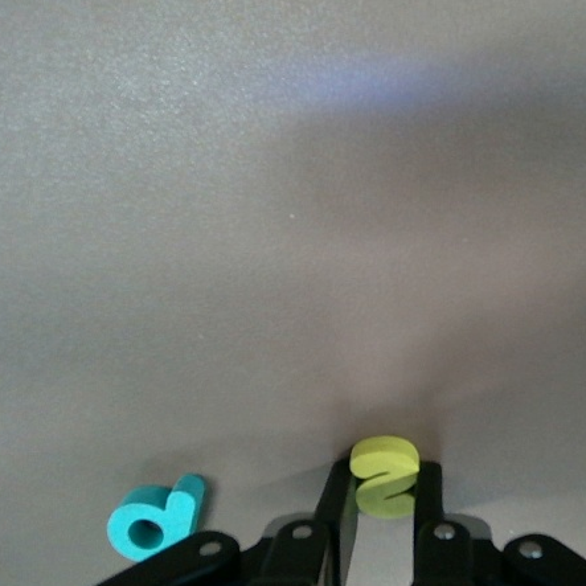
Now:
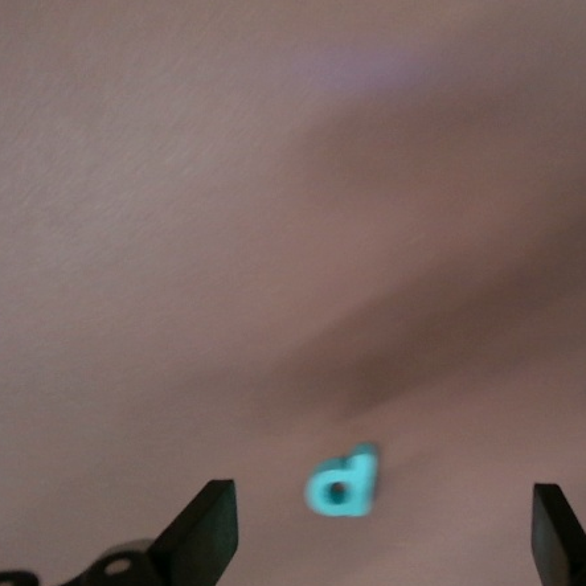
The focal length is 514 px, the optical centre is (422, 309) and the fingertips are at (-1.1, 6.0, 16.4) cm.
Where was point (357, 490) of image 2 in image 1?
[167, 536]
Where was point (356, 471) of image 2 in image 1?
[170, 513]
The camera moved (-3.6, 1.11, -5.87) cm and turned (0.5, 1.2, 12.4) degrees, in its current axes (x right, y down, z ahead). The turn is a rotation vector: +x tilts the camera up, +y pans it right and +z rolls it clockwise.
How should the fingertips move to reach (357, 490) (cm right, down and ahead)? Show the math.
Match in image 1: (167, 536)
Lens distortion: small
With the camera's turn undone = (167, 536) rotated by (-0.5, -1.2, -12.4) degrees = (209, 595)
Disparity in x = 209 - 357 = -148 px
Pixels from centre = 209 - 422 = -213 px
Depth = (focal length * move right - pixels from centre * move ahead) / disparity = (514 * (-3.6) - (-213) * (-5.87)) / (-148) = (-1850.4 - 1250.31) / (-148) = -3100.71 / (-148) = 21.0 cm
Right of the camera = (x - centre x) * depth / focal length = (357 - 422) * 21.0 / 514 = -2.7 cm
Down from the camera = (y - centre y) * depth / focal length = (490 - 309) * 21.0 / 514 = 7.4 cm
Offset = (right, down, depth) - fingertips = (-2.7, 7.4, 21.0) - (-1.1, 6.0, 16.4) = (-1.6, 1.4, 4.6) cm
Between the fingers? no
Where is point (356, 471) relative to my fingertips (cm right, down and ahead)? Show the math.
Match in image 1: (170, 513)
Lens distortion: small
With the camera's turn undone = (170, 513) rotated by (-0.5, -1.2, -12.4) degrees = (207, 571)
Disparity in x = 207 - 356 = -149 px
Pixels from centre = 207 - 422 = -215 px
Depth = (focal length * move right - pixels from centre * move ahead) / disparity = (514 * (-3.6) - (-215) * (-5.87)) / (-149) = (-1850.4 - 1262.05) / (-149) = -3112.45 / (-149) = 20.9 cm
Right of the camera = (x - centre x) * depth / focal length = (356 - 422) * 20.9 / 514 = -2.7 cm
Down from the camera = (y - centre y) * depth / focal length = (471 - 309) * 20.9 / 514 = 6.6 cm
Offset = (right, down, depth) - fingertips = (-2.7, 6.6, 20.9) - (-1.1, 6.0, 16.4) = (-1.6, 0.6, 4.5) cm
Between the fingers? no
